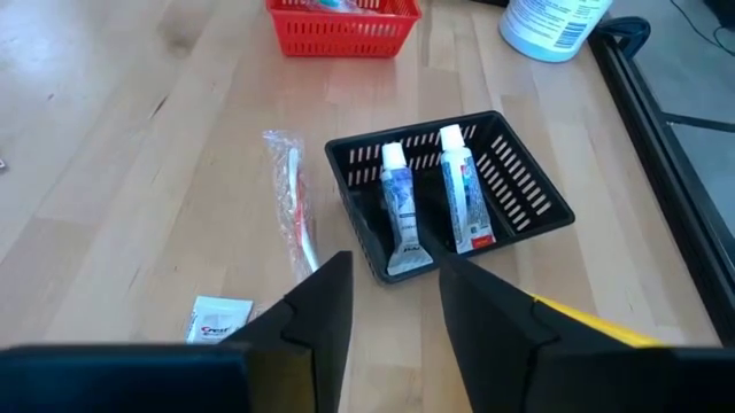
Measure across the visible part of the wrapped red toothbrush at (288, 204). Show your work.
Real size ≈ 2.3 cm
Edges: (277, 207), (306, 202)
Apparent size = √((306 - 277)² + (207 - 202)²) = 29 px
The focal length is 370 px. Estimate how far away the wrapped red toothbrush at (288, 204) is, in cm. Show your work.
Distance = focal length · real size / apparent size = 370 · 2.3 / 29 = 29.3 cm
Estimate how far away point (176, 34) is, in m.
0.386
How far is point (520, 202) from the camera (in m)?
0.301
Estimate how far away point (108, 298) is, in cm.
23.9
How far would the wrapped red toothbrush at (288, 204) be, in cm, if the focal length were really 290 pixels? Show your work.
Distance = focal length · real size / apparent size = 290 · 2.3 / 29 = 23.0 cm
